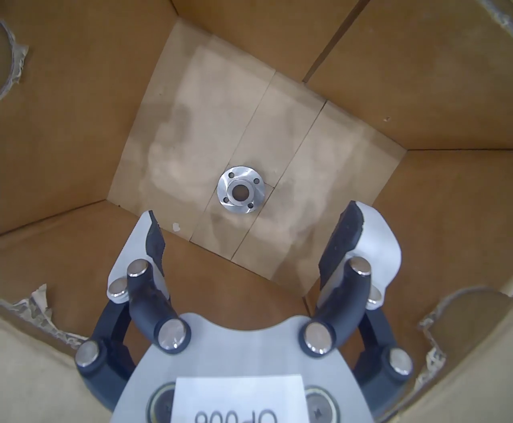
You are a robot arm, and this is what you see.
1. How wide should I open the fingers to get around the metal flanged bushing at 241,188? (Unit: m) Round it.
0.05m, roughly.
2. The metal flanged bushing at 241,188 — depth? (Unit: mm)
Close to 216mm.
